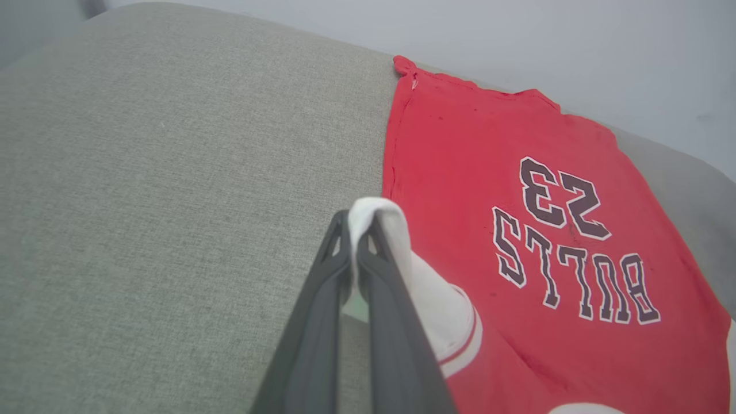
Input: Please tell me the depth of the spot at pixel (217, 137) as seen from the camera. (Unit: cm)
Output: 23.5 cm
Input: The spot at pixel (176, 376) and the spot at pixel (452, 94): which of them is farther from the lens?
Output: The spot at pixel (452, 94)
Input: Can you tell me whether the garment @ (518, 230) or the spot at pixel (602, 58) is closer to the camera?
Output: The garment @ (518, 230)
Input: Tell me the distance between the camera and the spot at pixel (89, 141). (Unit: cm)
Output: 20.9 cm
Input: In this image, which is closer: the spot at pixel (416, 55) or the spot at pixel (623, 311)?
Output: The spot at pixel (623, 311)
